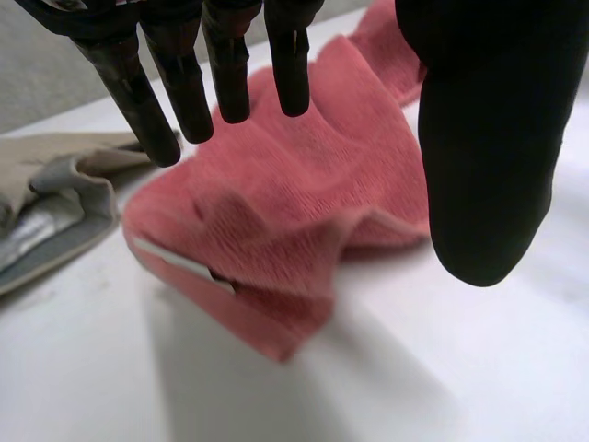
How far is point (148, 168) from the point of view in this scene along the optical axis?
35.0 cm

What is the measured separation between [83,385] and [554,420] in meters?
0.232

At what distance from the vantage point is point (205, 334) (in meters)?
0.208

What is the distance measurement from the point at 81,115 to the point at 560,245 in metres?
0.702

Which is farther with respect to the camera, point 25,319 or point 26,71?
point 26,71

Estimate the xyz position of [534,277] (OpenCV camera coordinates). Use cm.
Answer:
(13.9, 3.1, 20.8)

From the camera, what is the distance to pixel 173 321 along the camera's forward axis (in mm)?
217

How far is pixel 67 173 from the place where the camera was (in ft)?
0.842

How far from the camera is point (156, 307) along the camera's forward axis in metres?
0.226

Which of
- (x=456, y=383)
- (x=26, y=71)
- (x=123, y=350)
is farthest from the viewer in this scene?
(x=26, y=71)

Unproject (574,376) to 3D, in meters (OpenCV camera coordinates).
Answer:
(0.131, 0.071, 0.168)

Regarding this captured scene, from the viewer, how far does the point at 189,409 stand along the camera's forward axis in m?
0.180

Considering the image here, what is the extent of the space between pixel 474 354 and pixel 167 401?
15.8 centimetres

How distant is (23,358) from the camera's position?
212mm

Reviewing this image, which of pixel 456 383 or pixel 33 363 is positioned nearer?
pixel 456 383

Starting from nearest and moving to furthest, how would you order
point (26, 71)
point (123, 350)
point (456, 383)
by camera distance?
point (456, 383) < point (123, 350) < point (26, 71)

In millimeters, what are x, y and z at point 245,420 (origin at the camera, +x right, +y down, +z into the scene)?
(-24, 95, 173)

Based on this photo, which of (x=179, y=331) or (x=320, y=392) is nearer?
(x=320, y=392)

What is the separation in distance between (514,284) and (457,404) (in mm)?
81

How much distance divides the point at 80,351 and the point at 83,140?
0.946 feet

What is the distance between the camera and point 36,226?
0.284 metres

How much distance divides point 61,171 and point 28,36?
525mm

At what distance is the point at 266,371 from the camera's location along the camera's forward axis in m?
0.189
